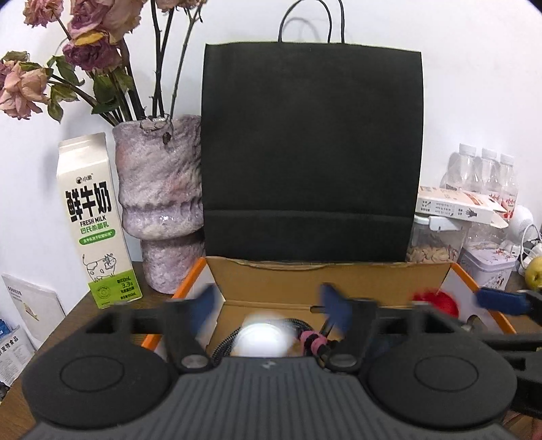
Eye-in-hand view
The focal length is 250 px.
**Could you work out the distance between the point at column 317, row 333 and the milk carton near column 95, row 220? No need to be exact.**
approx 11 in

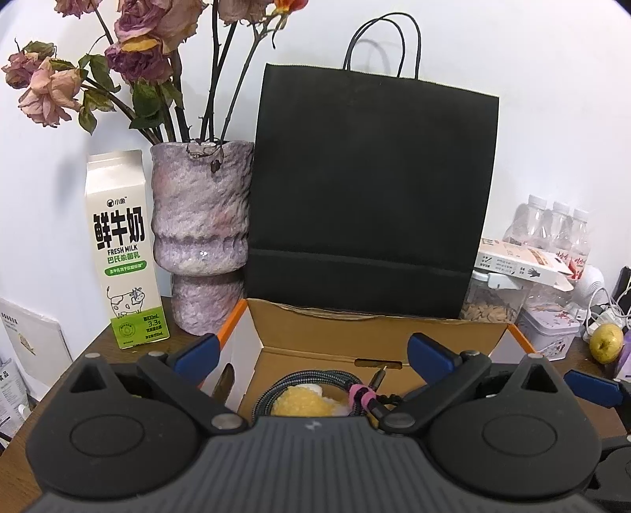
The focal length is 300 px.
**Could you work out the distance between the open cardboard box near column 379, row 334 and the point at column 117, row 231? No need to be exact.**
approx 12 in

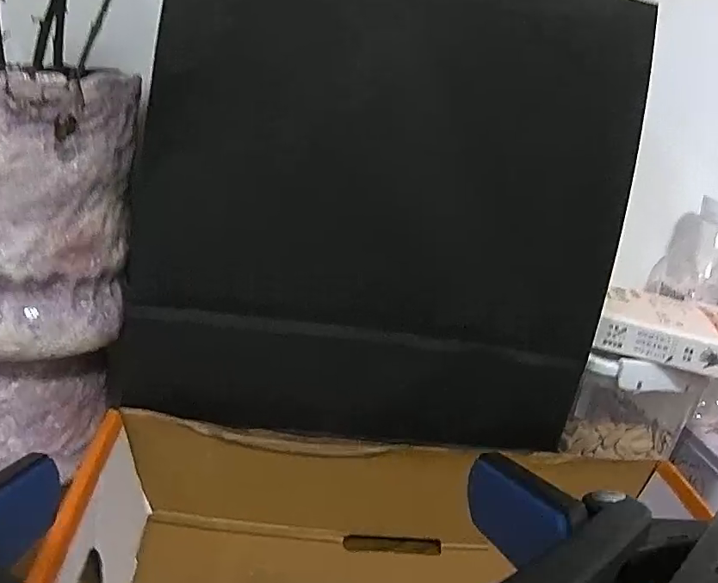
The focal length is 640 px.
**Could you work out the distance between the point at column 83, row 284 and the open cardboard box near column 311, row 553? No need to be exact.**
approx 8 in

